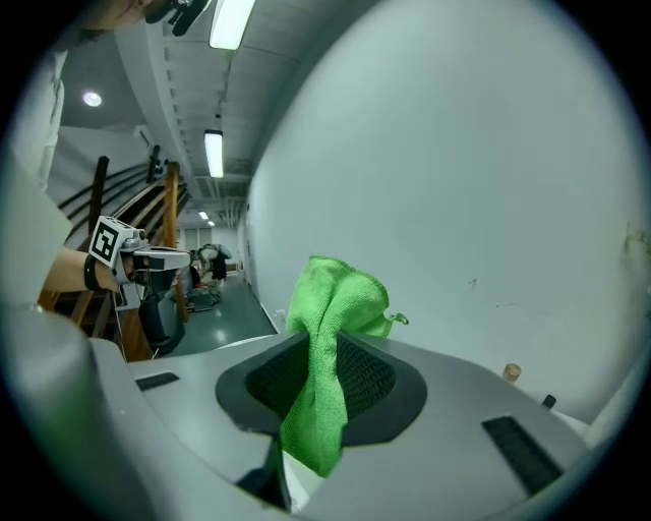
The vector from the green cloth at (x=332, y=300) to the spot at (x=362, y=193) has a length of 42.2 cm.
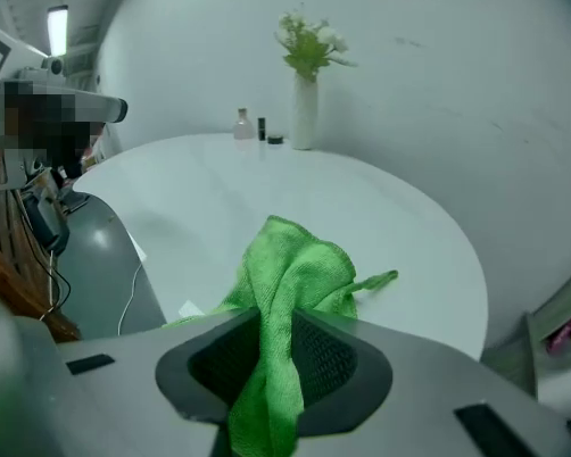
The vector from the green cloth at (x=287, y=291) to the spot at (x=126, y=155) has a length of 91.3 cm.
